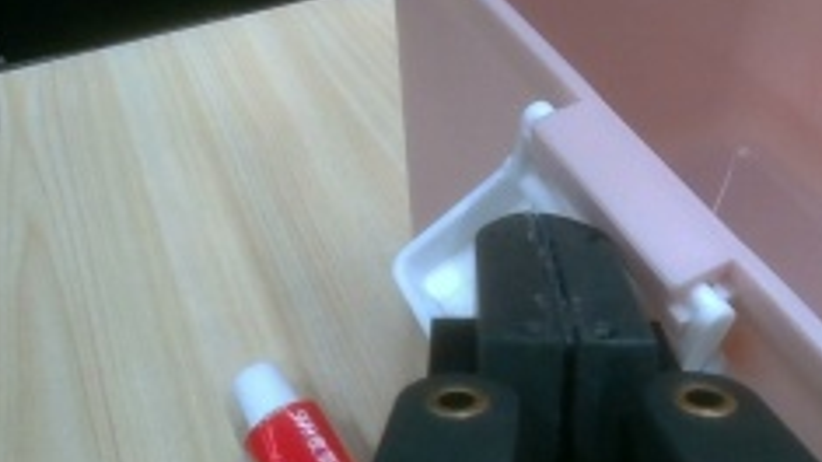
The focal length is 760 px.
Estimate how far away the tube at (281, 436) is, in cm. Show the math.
Physical span ≈ 2.0 cm
Edge pixels: (249, 457), (320, 412)
Span in the image = √((320 - 249)² + (457 - 412)²) = 84 px
Distance from the camera = focal length × physical span / span in the image = 760 × 2.0 / 84 = 18.1 cm
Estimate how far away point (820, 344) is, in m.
0.08
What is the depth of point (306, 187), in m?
0.27
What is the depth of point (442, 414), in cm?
6.7
